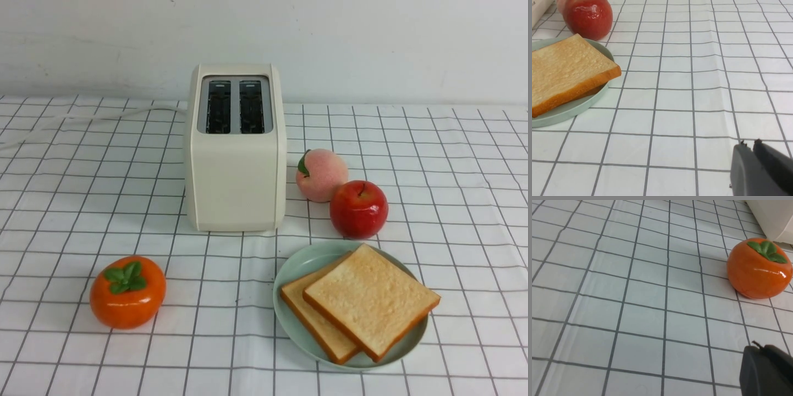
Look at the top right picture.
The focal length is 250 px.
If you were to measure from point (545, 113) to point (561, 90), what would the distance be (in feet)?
0.14

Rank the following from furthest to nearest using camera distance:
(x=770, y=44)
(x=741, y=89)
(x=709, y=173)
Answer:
(x=770, y=44), (x=741, y=89), (x=709, y=173)

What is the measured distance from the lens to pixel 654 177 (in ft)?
0.77

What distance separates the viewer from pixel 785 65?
35.2cm

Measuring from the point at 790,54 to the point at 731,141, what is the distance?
0.636 feet

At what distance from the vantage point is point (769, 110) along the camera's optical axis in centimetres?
29.1

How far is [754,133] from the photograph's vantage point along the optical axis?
0.875 feet

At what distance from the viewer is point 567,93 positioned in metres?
0.28

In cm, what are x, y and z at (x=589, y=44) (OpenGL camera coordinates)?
(-10.3, 7.4, -34.5)

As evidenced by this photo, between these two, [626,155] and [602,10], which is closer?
[626,155]

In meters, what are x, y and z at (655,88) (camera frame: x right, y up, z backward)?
(-0.010, 0.013, -0.332)

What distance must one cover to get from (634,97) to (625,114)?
0.03 meters

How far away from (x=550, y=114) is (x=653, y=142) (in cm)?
13.4

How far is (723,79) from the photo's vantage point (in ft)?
1.10

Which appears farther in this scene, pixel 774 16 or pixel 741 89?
pixel 774 16

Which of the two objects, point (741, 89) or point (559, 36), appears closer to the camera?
point (741, 89)

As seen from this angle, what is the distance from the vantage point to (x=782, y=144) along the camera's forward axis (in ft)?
0.83

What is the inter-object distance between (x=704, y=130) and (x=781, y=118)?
0.09 m

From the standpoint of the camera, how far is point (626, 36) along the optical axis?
44.2cm

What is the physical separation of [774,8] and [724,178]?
0.39 metres

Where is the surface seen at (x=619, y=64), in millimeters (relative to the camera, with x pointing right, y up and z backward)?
(-66, 52, -379)

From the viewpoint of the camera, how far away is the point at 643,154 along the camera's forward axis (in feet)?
0.84

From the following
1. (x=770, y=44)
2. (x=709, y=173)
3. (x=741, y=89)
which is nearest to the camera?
(x=709, y=173)
